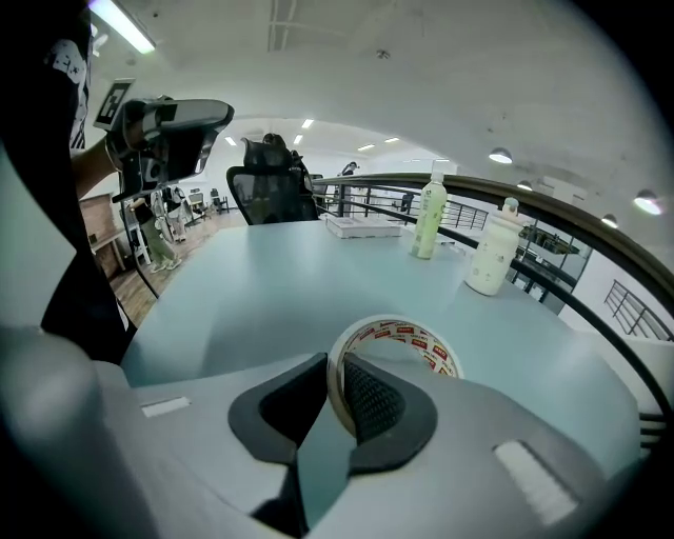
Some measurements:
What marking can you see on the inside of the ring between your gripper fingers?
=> Repeated red and white printed labels
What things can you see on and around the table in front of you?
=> A roll of tape, two bottles and a flat white box are on the table, with a black office chair behind it and a railing alongside.
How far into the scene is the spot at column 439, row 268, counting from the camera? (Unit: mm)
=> 359
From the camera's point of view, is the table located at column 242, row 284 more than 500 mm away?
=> No
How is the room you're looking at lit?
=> Brightly, by ceiling lights
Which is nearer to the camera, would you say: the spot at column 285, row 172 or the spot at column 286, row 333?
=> spot at column 286, row 333
